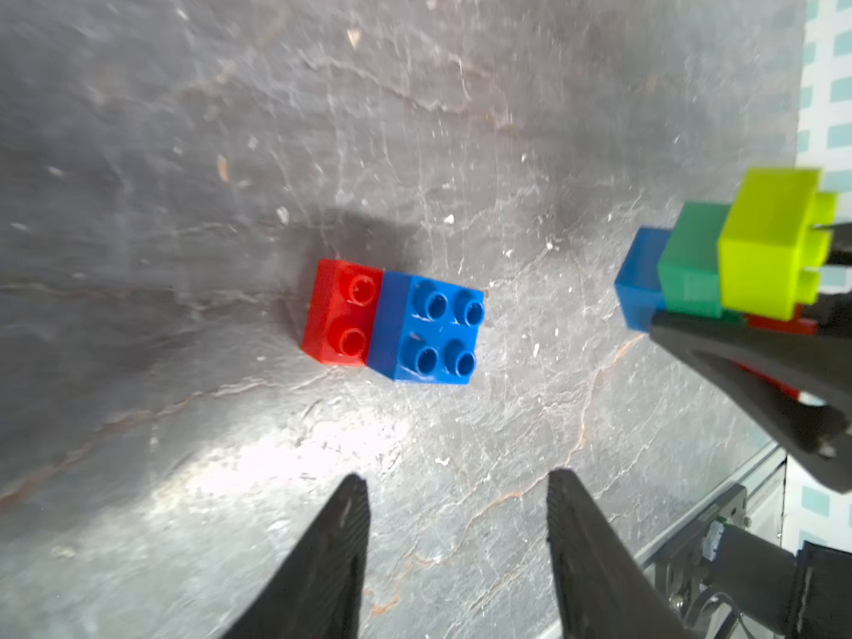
The real-world width of the red brick at (342, 312) is close to 23 mm.
Looking at the dark green brick at (689, 269) and the lime brick at (770, 245), what sits nearer the lens is the lime brick.
Of the two, the grey table at (124, 108) and the blue end brick at (641, 283), the farther is the blue end brick.
The camera is separated from the red brick at (342, 312) by 130 mm.
